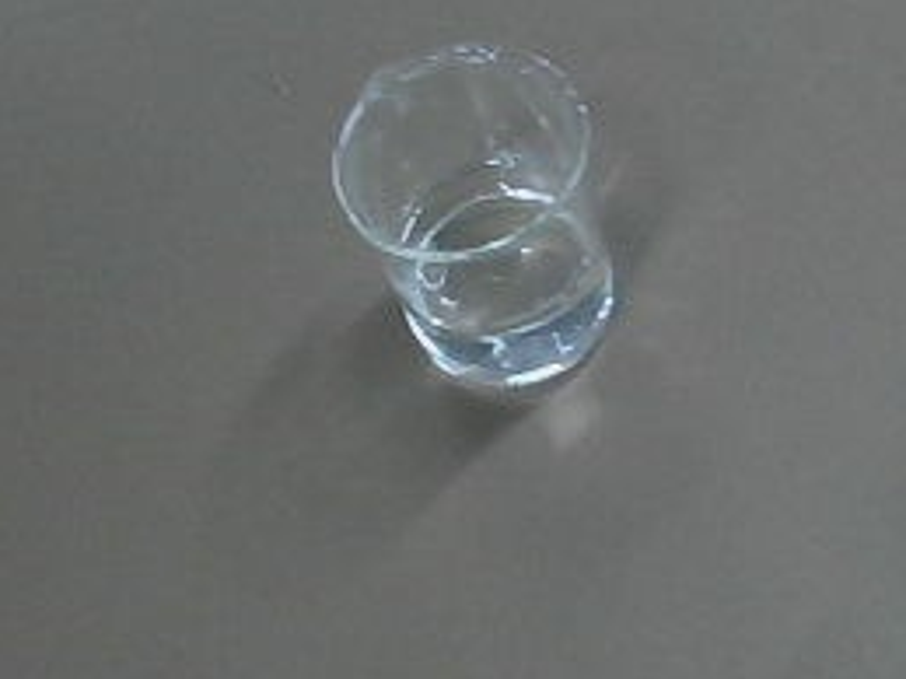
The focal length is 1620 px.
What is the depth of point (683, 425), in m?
0.340
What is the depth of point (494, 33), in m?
0.394
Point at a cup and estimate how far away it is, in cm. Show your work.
Pixel: (522, 309)
Edge pixels: (413, 56), (570, 369)
Span in the image = √((570 - 413)² + (369 - 56)²) = 350 px
Physical span ≈ 7.3 cm
Depth = focal length · physical span / span in the image = 1620 · 7.3 / 350 = 33.8 cm
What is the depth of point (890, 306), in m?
0.346
